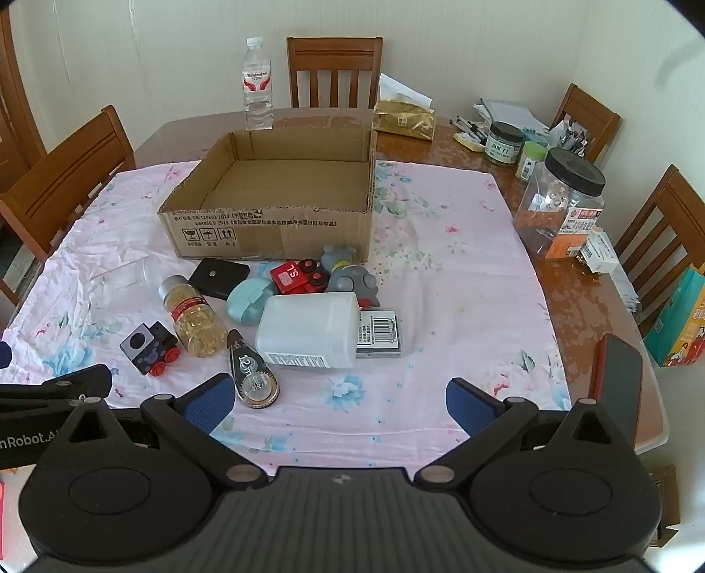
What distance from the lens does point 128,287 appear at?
361 mm

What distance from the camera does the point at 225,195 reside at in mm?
457

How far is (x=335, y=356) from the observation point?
268mm

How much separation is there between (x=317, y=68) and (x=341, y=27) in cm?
21.6

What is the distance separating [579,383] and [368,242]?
293mm

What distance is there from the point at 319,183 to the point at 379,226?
0.407ft

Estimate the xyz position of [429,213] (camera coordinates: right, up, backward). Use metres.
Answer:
(0.128, 0.129, -0.454)

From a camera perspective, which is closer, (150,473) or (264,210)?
(150,473)

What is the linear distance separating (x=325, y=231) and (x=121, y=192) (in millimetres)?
457

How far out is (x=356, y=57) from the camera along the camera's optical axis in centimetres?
105.7

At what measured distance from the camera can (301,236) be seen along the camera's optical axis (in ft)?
1.16

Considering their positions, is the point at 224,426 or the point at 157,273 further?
the point at 157,273

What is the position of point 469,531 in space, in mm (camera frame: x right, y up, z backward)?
(20, -36, -39)

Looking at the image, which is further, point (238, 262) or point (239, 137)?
point (239, 137)

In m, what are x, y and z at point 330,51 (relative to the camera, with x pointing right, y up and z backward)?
(-0.047, 1.012, -1.038)

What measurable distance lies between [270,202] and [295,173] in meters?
0.09

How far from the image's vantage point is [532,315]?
34.6cm

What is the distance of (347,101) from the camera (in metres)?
1.22

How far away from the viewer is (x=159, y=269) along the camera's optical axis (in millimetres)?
378

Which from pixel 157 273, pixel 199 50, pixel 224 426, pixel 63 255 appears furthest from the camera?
pixel 199 50

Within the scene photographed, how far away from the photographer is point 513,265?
1.296ft

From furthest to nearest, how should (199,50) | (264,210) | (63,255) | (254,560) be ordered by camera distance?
(199,50) → (63,255) → (264,210) → (254,560)

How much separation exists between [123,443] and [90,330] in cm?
36.9
